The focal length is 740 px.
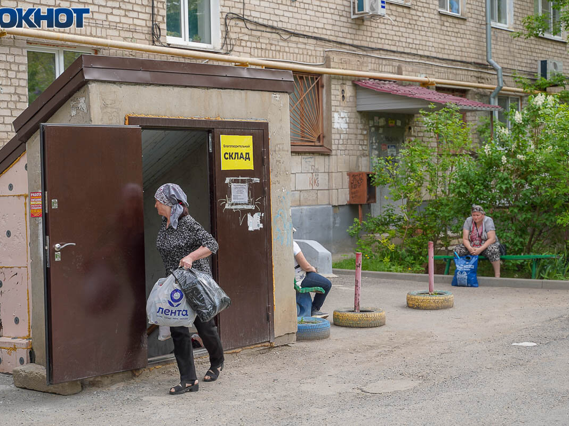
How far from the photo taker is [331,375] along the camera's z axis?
6.25 m

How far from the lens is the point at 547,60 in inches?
825

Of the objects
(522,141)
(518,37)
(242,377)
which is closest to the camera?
(242,377)

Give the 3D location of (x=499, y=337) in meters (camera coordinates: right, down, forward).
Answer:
(2.16, 1.26, 7.53)

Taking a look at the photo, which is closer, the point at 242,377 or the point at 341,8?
the point at 242,377

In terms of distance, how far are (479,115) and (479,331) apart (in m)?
12.1

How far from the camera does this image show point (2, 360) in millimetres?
6496

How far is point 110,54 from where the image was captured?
477 inches

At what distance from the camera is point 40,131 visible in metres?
5.48

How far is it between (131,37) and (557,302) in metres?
7.65

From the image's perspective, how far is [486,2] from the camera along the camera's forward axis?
18.7m

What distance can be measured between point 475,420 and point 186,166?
14.1 ft

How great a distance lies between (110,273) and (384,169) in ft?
28.1

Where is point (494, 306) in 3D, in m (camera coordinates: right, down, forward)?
(2.62, 1.17, 9.33)

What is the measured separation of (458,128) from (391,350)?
258 inches

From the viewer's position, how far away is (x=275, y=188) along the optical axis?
7.17 meters

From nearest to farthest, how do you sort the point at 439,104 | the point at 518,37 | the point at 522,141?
the point at 522,141 < the point at 439,104 < the point at 518,37

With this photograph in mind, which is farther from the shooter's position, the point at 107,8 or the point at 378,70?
the point at 378,70

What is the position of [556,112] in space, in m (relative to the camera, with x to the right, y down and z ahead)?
(4.20, -1.55, 11.58)

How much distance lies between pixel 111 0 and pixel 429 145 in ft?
20.3

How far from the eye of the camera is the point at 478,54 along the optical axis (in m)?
19.1

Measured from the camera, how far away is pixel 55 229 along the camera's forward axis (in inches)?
217

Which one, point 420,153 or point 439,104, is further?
point 439,104
